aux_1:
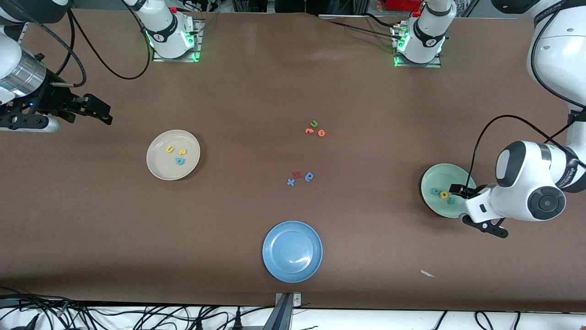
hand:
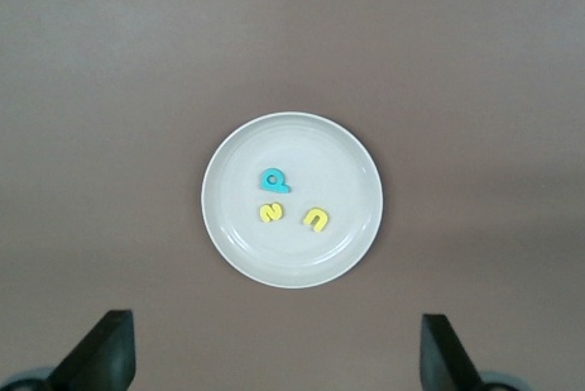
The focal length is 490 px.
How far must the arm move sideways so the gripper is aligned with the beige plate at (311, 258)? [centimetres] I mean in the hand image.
1.2 centimeters to the right
